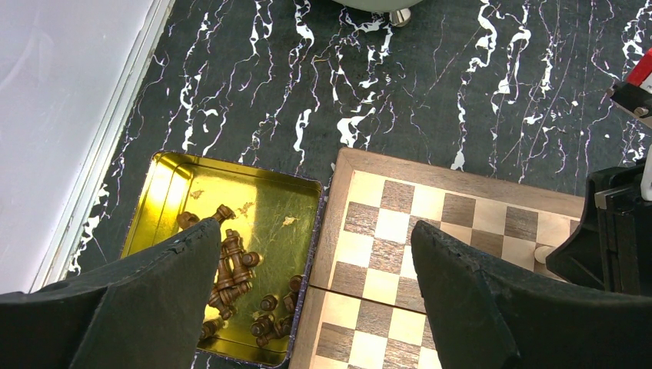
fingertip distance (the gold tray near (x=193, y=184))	258 mm.
